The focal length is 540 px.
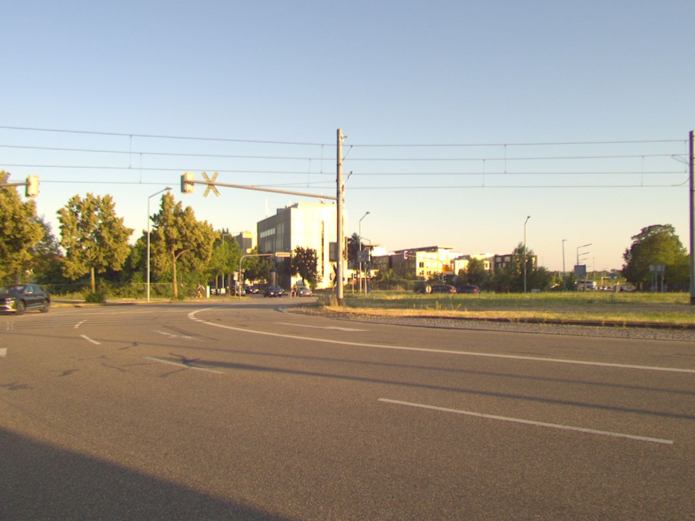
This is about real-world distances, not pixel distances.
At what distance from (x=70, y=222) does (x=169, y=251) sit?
1073 cm

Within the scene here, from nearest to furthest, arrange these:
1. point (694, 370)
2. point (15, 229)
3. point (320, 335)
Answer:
point (694, 370) → point (320, 335) → point (15, 229)

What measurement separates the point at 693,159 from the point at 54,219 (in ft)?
146

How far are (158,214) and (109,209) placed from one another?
325 inches

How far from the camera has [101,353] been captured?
37.5 ft

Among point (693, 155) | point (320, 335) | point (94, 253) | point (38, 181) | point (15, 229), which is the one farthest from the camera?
point (94, 253)

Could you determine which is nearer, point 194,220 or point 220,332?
point 220,332

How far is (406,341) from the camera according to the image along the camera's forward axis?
13118 mm

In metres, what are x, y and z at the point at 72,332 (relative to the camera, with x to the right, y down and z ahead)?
(-8.78, 2.23, 16.90)

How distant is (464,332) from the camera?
14.9m

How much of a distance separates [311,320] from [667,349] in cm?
1200

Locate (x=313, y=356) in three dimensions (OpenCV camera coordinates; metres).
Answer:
(-0.70, 1.88, 10.85)

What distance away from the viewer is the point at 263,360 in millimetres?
10349

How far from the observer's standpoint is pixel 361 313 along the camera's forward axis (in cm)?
2390

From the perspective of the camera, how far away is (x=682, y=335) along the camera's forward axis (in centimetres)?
1294

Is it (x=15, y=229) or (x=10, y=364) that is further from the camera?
(x=15, y=229)

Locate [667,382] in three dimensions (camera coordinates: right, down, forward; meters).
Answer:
(4.49, 1.66, 7.79)

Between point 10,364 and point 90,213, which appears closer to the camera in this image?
point 10,364

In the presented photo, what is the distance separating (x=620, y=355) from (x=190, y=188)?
20.4 meters

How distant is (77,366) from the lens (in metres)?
9.76

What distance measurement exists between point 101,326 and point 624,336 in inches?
647

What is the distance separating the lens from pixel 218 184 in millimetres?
25639

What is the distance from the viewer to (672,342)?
1205 centimetres
